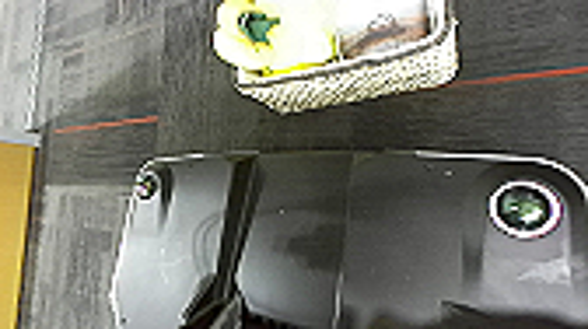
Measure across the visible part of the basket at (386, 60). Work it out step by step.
Physical span ≈ 36.2 cm
Endpoints: (269, 104), (453, 36)
Apparent span = sqrt((453 - 269)^2 + (104 - 36)^2) = 196 px
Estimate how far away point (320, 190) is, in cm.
44.0
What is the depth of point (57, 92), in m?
1.287
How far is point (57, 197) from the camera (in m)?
1.214
